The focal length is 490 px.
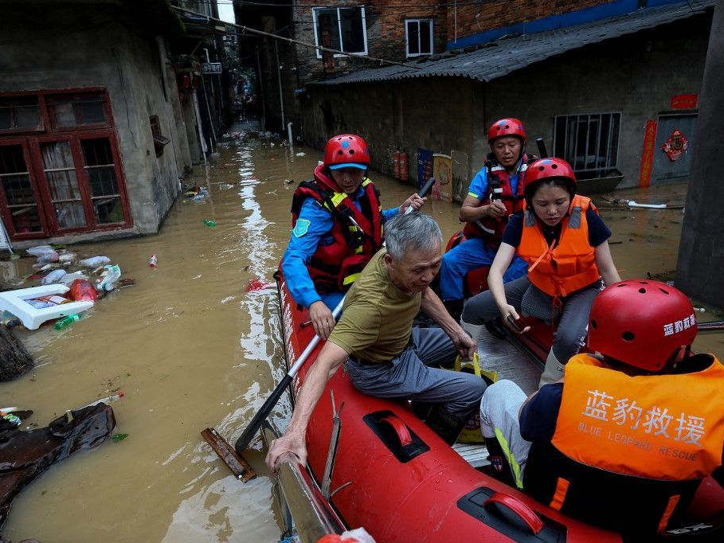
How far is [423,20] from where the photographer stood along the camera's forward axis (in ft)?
64.3

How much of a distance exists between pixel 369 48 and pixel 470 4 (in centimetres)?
417

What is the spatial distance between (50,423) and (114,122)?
6.09 metres

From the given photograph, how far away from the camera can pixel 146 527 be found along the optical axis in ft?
10.1

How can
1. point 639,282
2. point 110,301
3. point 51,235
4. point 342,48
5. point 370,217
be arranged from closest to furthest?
point 639,282, point 370,217, point 110,301, point 51,235, point 342,48

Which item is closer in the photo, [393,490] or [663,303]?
[663,303]

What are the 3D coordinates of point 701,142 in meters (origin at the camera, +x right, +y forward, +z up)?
(3.50, 5.09, 1.33)

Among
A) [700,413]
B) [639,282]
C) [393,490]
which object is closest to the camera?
[700,413]

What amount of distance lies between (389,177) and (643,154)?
6409mm

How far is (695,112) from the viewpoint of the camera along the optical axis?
11.0m

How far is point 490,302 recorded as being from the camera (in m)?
3.44

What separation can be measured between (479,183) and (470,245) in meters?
0.54

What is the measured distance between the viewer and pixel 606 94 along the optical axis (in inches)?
407

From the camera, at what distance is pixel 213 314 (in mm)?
6041

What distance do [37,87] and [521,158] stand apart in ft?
25.5

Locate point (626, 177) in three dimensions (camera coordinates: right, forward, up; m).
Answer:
(5.94, 11.09, 2.12)

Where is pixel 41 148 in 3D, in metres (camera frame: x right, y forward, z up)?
(-5.34, 8.24, 2.05)

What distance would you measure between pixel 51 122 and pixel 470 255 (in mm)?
7601

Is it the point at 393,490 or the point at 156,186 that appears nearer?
the point at 393,490

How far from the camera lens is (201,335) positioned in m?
5.53

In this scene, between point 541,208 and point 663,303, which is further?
point 541,208

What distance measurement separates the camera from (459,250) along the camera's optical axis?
164 inches

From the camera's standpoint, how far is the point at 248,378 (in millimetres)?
4646
